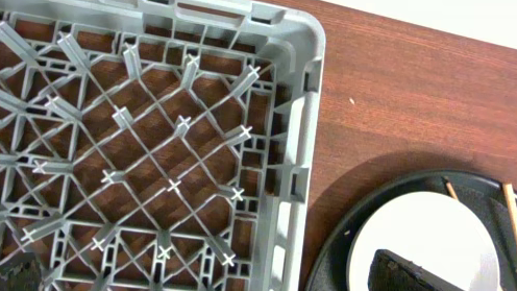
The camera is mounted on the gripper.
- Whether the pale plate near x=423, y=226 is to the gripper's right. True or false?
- true
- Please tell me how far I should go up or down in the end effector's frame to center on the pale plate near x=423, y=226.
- 18.2 cm down
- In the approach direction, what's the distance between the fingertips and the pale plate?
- 24.3 cm
